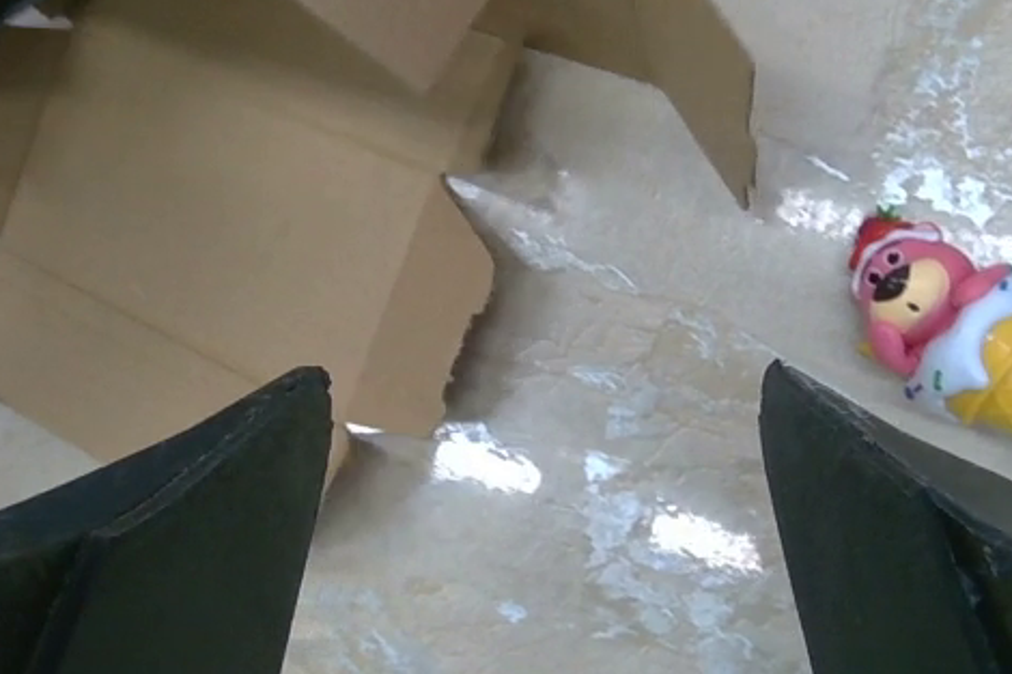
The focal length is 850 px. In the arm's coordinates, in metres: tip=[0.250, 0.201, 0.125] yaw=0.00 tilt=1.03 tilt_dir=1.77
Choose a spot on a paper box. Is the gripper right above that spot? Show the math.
Paper box: pixel (190, 181)
Spot straight below the gripper: (664, 385)
Error right in the image ≈ -0.172 m
Error up in the image ≈ 0.075 m
Image right, in the arm's axes = (cos(yaw), sin(yaw)) = (cos(0.00), sin(0.00)) = (1.000, 0.000)
Image up, in the arm's axes = (-sin(yaw), cos(yaw)) = (0.000, 1.000)
Move = error right * image right + error up * image up = -0.172 * (1.000, 0.000) + 0.075 * (0.000, 1.000) = (-0.172, 0.075) m
Target = tip + move = (0.250, 0.201) + (-0.172, 0.075) = (0.078, 0.276) m
Length of the move = sqrt((-0.172)^2 + 0.075^2) = 0.188 m
Lined up (within 0.02 m)? 0.188 >= 0.02, so no
